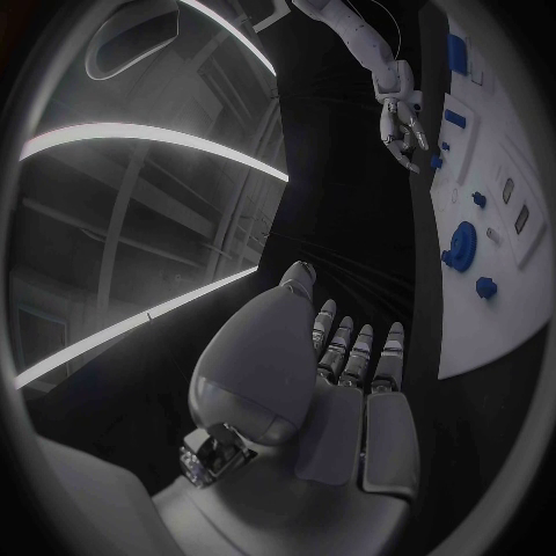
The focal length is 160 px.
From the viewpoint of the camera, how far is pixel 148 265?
78.44 inches

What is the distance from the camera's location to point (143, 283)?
1.972 metres

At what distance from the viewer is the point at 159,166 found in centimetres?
166.3

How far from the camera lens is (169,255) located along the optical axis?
2150mm

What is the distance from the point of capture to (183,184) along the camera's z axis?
206.8 centimetres

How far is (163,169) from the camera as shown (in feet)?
5.698

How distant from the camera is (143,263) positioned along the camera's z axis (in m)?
1.912

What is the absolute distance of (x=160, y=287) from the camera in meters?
2.209
